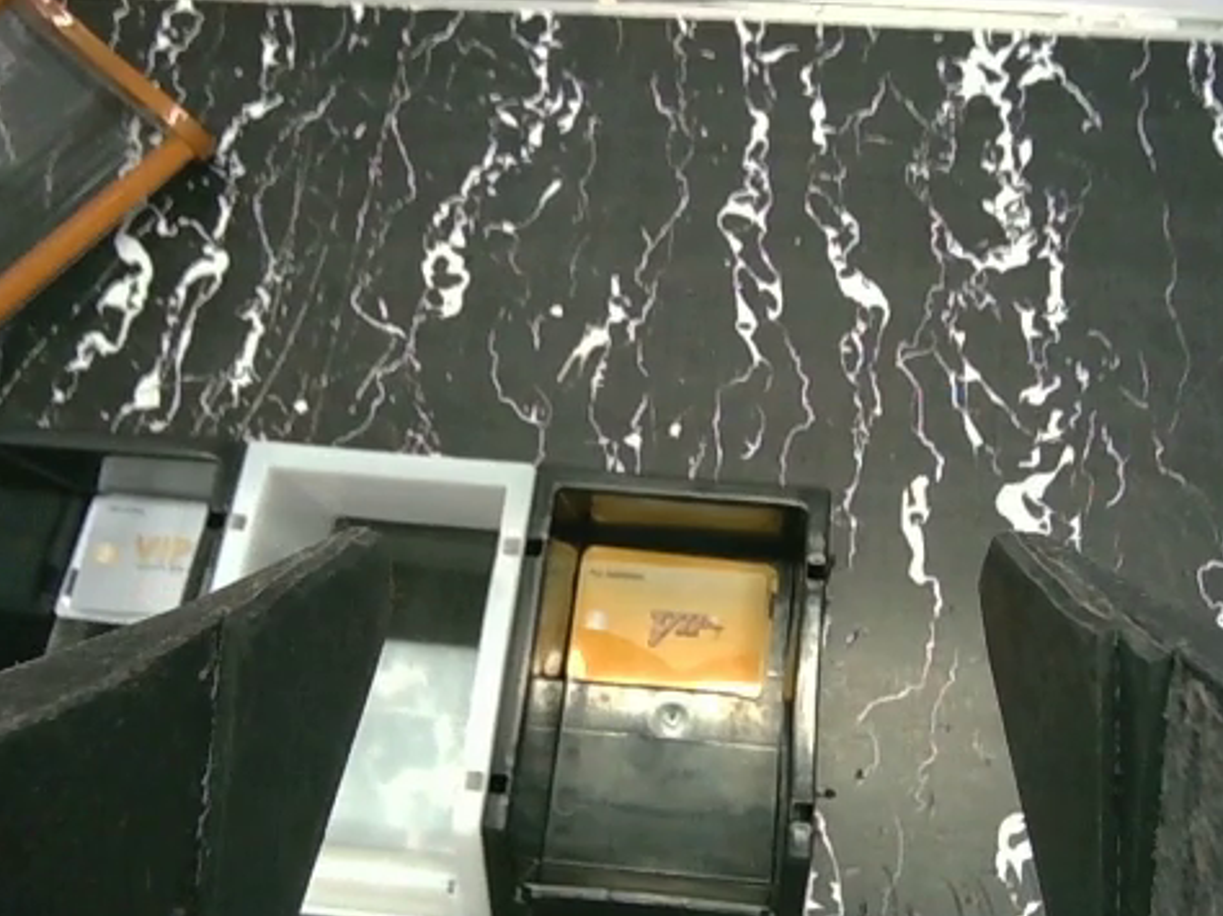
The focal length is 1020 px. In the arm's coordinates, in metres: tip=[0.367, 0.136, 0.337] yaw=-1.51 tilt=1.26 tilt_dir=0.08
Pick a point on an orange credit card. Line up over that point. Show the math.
Orange credit card: pixel (661, 617)
Going straight down, the gripper lands at: (746, 738)
Offset right in the picture ≈ -0.037 m
Offset up in the picture ≈ 0.051 m
Picture right, in the arm's axes = (cos(yaw), sin(yaw)) = (cos(-1.51), sin(-1.51)) = (0.061, -0.998)
Picture up, in the arm's axes = (-sin(yaw), cos(yaw)) = (0.998, 0.061)
Move = offset right · picture right + offset up · picture up = -0.037 · (0.061, -0.998) + 0.051 · (0.998, 0.061) = (0.049, 0.040) m
Goal = tip + move = (0.367, 0.136) + (0.049, 0.040) = (0.416, 0.176) m
Length of the move = √(0.049² + 0.040²) = 0.063 m
Already lined up (within 0.02 m)? 0.063 ≥ 0.02, so no
